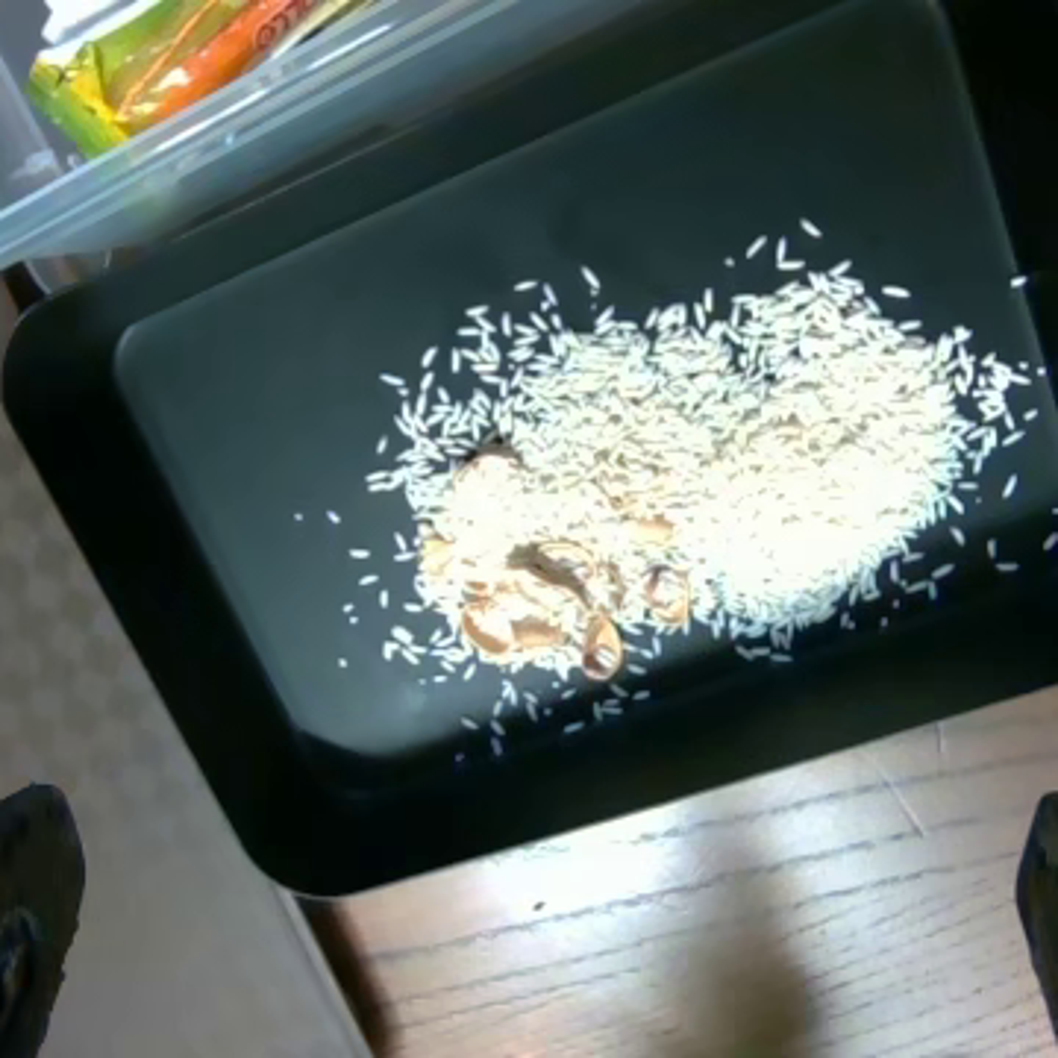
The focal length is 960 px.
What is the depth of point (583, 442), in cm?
27.3
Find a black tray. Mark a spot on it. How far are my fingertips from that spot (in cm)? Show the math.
Where the fingertips would meet: at (536, 875), depth ≈ 9.5 cm
Black tray: at (877, 116), depth ≈ 24.3 cm
Ahead = object depth - fingertip depth = 24.3 - 9.5 = 14.8 cm
Right of the fingertips ≈ 8.7 cm
Down from the fingertips ≈ -13.9 cm
Total distance = sqrt(ahead^2 + right^2 + down^2) = sqrt(14.8^2 + 8.7^2 + (-13.9)^2) = 22.1 cm
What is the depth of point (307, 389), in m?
0.278
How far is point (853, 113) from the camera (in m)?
0.243
